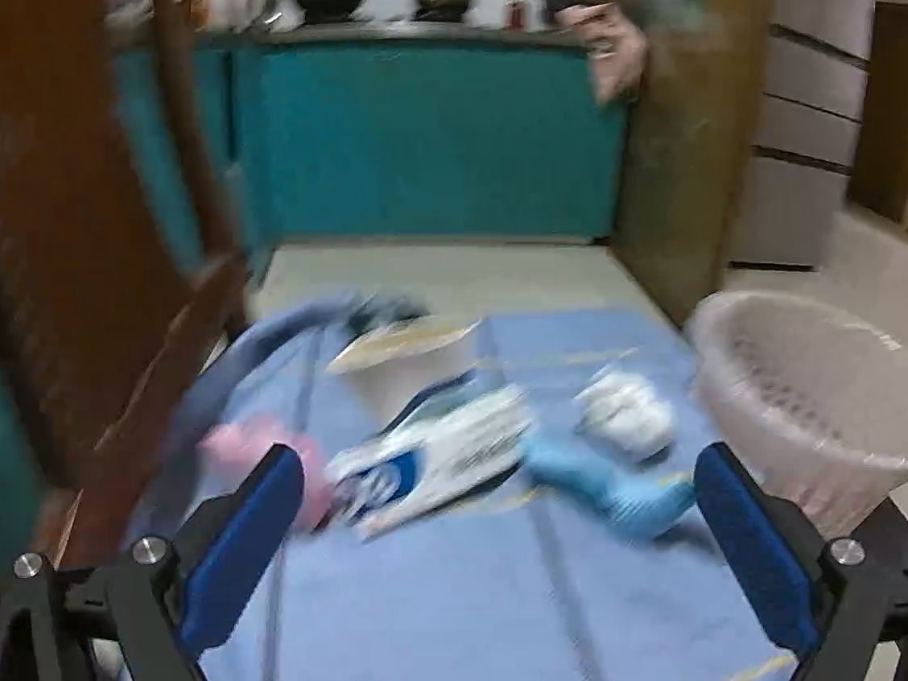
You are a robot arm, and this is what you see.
Operator: From the white tissue at column 625, row 412, how far is the blue cloth at column 500, row 663? Reply in plain English.
Robot: Roughly 190 mm in a straight line.
Operator: I need to know which of the white tissue at column 625, row 412 and the blue cloth at column 500, row 663 is farther from the camera. Reply in plain English.
Robot: The white tissue lies farther out.
Operator: The white tissue at column 625, row 412: how wide? Reply in plain English.
Robot: That'd be about 52 mm.
Operator: How far is the lined white basket from where the picture was taken? Reply in plain English.
Robot: Close to 488 mm.
